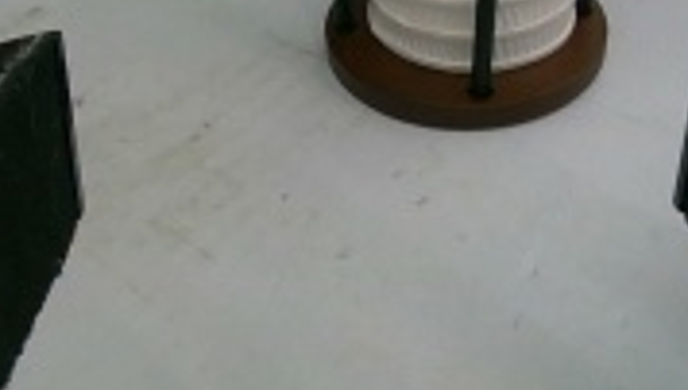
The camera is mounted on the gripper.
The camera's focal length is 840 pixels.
Query: How far from the camera would you say pixel (172, 198) is (meters)? Tell me briefly.
Result: Roughly 0.279 m from the viewpoint.
Query: For this image, determine the depth of pixel (535, 384). [meters] Tell me briefly.
Result: The depth is 0.222 m.
Query: Tell me whether pixel (543, 287) is closer to the camera than pixel (52, 59). Return a boolean.
Result: false
